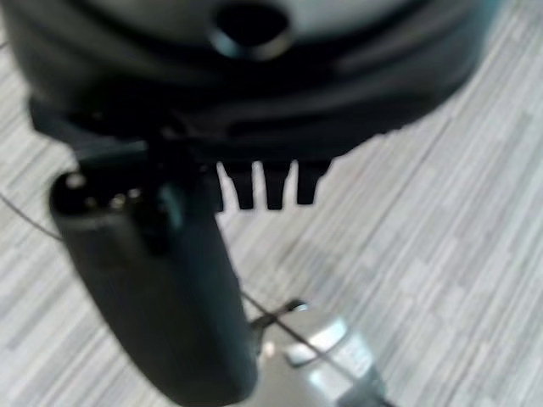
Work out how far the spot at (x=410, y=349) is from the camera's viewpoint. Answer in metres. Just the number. 0.673
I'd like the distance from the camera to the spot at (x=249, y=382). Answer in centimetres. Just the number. 8.6
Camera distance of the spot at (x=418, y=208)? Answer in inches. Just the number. 29.5
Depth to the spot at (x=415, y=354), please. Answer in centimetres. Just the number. 67.2
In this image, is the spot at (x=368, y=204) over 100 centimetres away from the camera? No
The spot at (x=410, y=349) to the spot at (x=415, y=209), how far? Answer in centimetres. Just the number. 38.3
